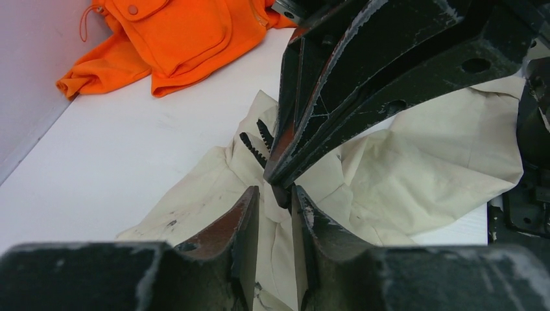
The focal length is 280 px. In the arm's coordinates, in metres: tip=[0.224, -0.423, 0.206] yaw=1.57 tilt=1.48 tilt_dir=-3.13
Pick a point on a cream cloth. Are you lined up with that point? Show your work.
Cream cloth: pixel (401, 181)
Spot straight below the gripper: (317, 269)
Gap right in the picture ~ 0.102 m
Gap up in the picture ~ 0.078 m
Picture right, in the arm's axes = (cos(yaw), sin(yaw)) = (cos(1.57), sin(1.57)) = (0.001, 1.000)
Picture up, in the arm's axes = (-sin(yaw), cos(yaw)) = (-1.000, 0.001)
Move = gap right * picture right + gap up * picture up = 0.102 * (0.001, 1.000) + 0.078 * (-1.000, 0.001) = (-0.078, 0.102) m
Goal = tip + move = (0.224, -0.423) + (-0.078, 0.102) = (0.146, -0.321) m
Length of the move = sqrt((-0.078)**2 + 0.102**2) = 0.128 m
Lined up (within 0.02 m)? 0.128 >= 0.02, so no
